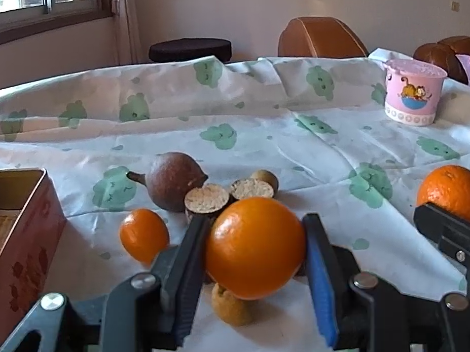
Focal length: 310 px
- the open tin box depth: 13.5 cm
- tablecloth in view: Yep
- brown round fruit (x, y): (175, 181)
